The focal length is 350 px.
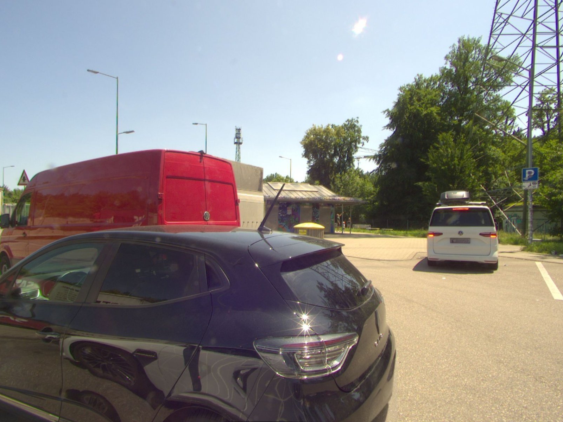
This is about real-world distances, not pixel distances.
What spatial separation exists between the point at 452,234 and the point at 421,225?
141ft

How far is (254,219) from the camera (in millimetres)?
9166

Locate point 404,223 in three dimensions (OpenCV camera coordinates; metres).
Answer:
(18.62, 1.78, 53.77)

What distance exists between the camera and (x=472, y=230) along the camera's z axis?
1008 centimetres

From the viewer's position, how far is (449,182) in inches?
1264

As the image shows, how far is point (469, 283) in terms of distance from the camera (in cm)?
834

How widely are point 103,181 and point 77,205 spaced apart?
0.88 m

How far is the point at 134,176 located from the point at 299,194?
974 inches

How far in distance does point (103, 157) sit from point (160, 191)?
167 centimetres

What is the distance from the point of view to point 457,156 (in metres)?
32.7

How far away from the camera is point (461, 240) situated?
33.6 feet

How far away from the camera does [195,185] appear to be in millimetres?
5357

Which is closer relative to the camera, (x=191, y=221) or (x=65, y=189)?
(x=191, y=221)

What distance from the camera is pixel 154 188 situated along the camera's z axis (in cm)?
488

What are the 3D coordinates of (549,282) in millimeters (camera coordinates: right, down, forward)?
(6383, 1643, 8554)

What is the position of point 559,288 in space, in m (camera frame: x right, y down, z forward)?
(6.04, 1.63, 7.81)

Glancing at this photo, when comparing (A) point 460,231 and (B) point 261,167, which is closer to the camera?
(B) point 261,167

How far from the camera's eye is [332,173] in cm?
6440

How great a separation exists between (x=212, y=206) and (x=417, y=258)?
34.6 feet

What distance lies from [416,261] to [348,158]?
53811mm

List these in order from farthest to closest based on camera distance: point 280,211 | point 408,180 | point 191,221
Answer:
point 408,180
point 280,211
point 191,221

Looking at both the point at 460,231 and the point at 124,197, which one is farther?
the point at 460,231

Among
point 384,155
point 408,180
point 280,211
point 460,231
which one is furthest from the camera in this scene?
point 384,155
